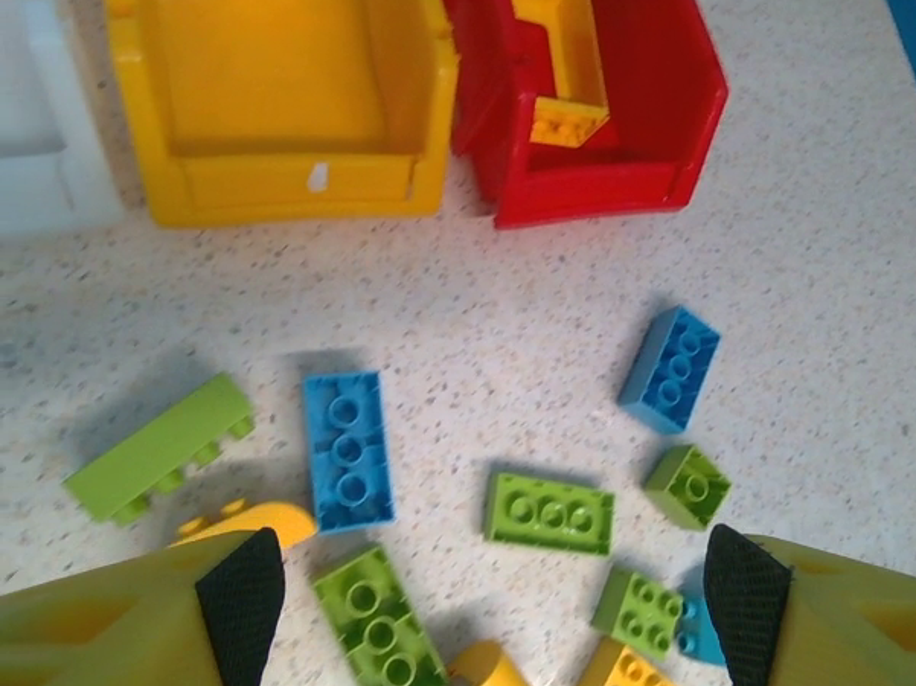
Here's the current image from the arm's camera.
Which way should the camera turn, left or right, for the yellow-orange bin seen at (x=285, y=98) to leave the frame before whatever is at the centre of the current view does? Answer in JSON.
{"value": "right"}
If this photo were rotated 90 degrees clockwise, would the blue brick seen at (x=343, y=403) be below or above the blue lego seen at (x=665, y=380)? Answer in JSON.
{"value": "above"}
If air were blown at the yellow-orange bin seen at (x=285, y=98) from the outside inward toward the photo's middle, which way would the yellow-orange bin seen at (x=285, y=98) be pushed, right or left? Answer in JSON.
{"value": "right"}
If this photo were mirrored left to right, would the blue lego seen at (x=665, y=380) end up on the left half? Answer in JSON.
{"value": "yes"}
